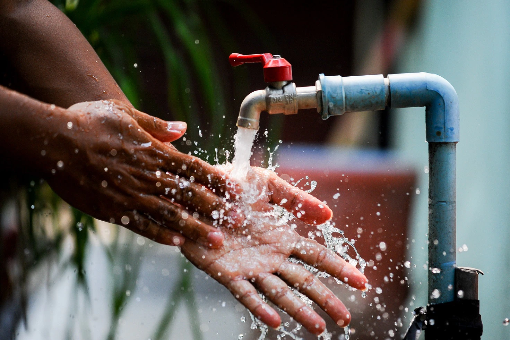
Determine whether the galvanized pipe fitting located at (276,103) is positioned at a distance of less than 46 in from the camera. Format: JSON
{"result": true}

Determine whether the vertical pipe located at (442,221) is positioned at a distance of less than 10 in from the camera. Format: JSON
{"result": false}

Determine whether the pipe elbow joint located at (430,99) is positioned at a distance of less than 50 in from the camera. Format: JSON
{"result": true}

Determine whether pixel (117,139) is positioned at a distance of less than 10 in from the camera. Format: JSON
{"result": false}

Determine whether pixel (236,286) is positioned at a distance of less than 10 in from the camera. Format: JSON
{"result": false}

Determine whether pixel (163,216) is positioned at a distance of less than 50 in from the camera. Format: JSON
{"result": true}

